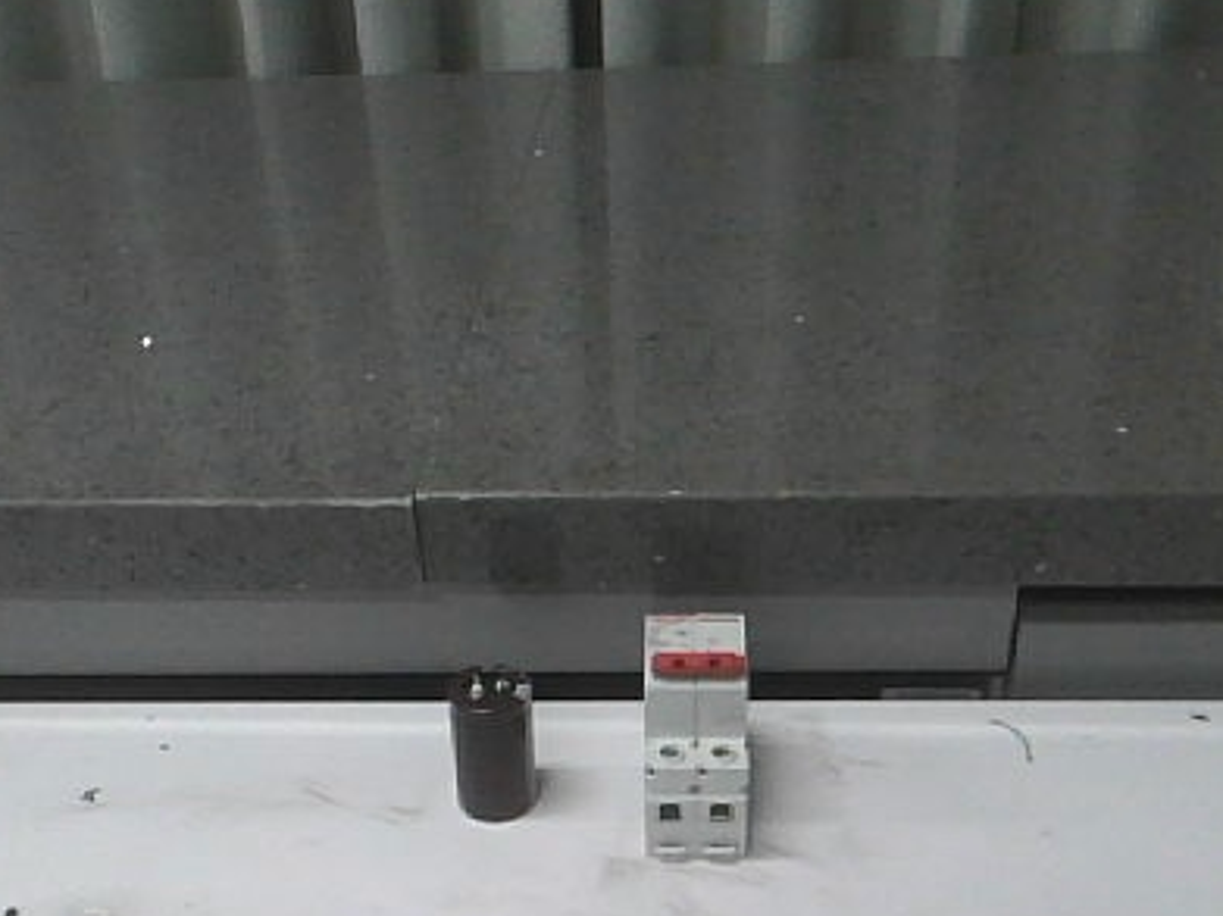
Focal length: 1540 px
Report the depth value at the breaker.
approx. 523 mm
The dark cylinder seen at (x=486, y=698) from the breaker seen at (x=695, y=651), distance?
approx. 76 mm
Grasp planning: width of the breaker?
approx. 34 mm
